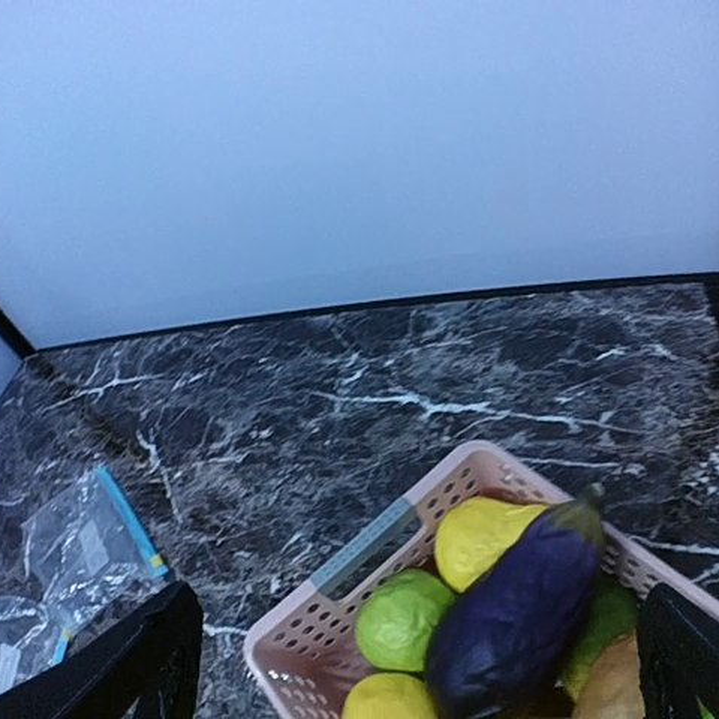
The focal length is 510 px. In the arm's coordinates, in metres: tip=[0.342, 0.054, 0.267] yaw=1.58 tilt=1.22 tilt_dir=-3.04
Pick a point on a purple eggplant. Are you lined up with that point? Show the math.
Purple eggplant: at (501, 643)
Spot straight below the gripper: (506, 699)
Offset right in the image: about 0.000 m
Offset up in the image: about 0.028 m
Image right, in the arm's axes = (cos(yaw), sin(yaw)) = (cos(1.58), sin(1.58)) = (-0.009, 1.000)
Image up, in the arm's axes = (-sin(yaw), cos(yaw)) = (-1.000, -0.009)
Move = offset right * image right + offset up * image up = 0.000 * (-0.009, 1.000) + 0.028 * (-1.000, -0.009) = (-0.028, 0.000) m
New position = tip + move = (0.342, 0.054) + (-0.028, 0.000) = (0.314, 0.054) m
Distance to move = sqrt((-0.028)^2 + 0.000^2) = 0.028 m
Lined up (within 0.02 m)? 0.028 >= 0.02, so no
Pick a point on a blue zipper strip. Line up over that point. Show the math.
Blue zipper strip: at (158, 568)
Spot straight below the gripper: (506, 699)
Offset right in the image: about -0.316 m
Offset up in the image: about 0.117 m
Image right, in the arm's axes = (cos(yaw), sin(yaw)) = (cos(1.58), sin(1.58)) = (-0.009, 1.000)
Image up, in the arm's axes = (-sin(yaw), cos(yaw)) = (-1.000, -0.009)
Move = offset right * image right + offset up * image up = -0.316 * (-0.009, 1.000) + 0.117 * (-1.000, -0.009) = (-0.114, -0.317) m
New position = tip + move = (0.342, 0.054) + (-0.114, -0.317) = (0.228, -0.263) m
Distance to move = sqrt((-0.114)^2 + (-0.317)^2) = 0.337 m
Lined up before the move (within 0.02 m)? 0.337 >= 0.02, so no
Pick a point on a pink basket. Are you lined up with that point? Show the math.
Pink basket: at (304, 659)
Spot straight below the gripper: (506, 699)
Offset right in the image: about -0.142 m
Offset up in the image: about 0.037 m
Image right, in the arm's axes = (cos(yaw), sin(yaw)) = (cos(1.58), sin(1.58)) = (-0.009, 1.000)
Image up, in the arm's axes = (-sin(yaw), cos(yaw)) = (-1.000, -0.009)
Move = offset right * image right + offset up * image up = -0.142 * (-0.009, 1.000) + 0.037 * (-1.000, -0.009) = (-0.036, -0.142) m
New position = tip + move = (0.342, 0.054) + (-0.036, -0.142) = (0.306, -0.088) m
Distance to move = sqrt((-0.036)^2 + (-0.142)^2) = 0.146 m
Lined up (within 0.02 m)? 0.146 >= 0.02, so no
